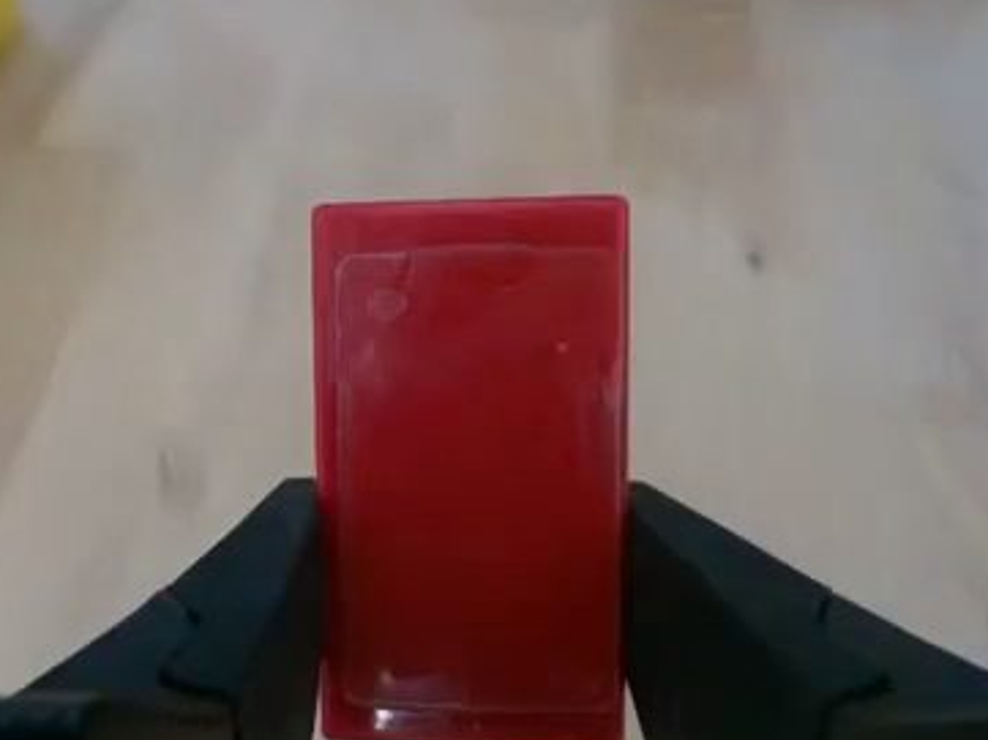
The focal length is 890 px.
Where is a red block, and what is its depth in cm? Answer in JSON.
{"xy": [468, 290], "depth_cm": 9.4}
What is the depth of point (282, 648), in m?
0.07
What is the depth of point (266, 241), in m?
0.24
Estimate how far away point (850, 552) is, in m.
0.18
